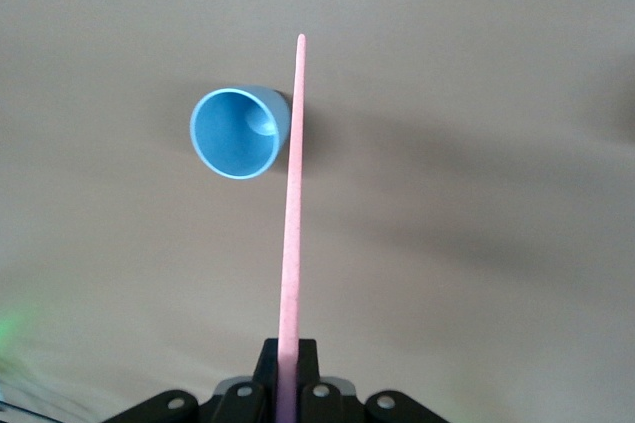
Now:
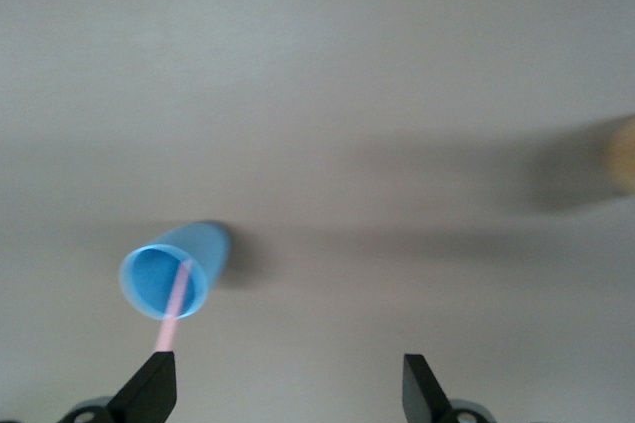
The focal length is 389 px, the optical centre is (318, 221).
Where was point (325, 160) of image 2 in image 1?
[420, 42]
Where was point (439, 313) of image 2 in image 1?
[490, 232]
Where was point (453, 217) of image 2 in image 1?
[536, 132]
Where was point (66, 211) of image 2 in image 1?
[115, 51]
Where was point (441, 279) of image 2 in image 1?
[503, 196]
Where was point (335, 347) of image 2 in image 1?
[374, 250]
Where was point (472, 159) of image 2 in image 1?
[577, 70]
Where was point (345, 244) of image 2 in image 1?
[415, 141]
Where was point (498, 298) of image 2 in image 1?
[553, 226]
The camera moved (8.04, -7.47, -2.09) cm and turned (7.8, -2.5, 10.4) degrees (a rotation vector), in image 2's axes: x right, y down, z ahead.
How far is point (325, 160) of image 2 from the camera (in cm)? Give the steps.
Same point in image 1: (420, 42)
Lens distortion: small
With the camera's turn undone = (420, 42) rotated by (-7.8, 2.5, -10.4) degrees = (404, 85)
Shift in x = 404 − 325 = 79 px
Pixels from centre = 404 − 318 = 86 px
Depth = (focal length × move right − pixels from centre × move ahead) / shift = (389 × 8.04 − 86 × (-2.09)) / 79 = (3127.56 − (-179.74)) / 79 = 3307.3 / 79 = 41.9 cm
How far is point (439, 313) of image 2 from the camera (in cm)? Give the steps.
Same point in image 1: (490, 232)
Lens distortion: small
With the camera's turn undone = (490, 232) rotated by (-7.8, 2.5, -10.4) degrees = (516, 252)
Shift in x = 516 − 439 = 77 px
Pixels from centre = 516 − 318 = 198 px
Depth = (focal length × move right − pixels from centre × move ahead) / shift = (389 × 8.04 − 198 × (-2.09)) / 77 = (3127.56 − (-413.82)) / 77 = 3541.38 / 77 = 46.0 cm
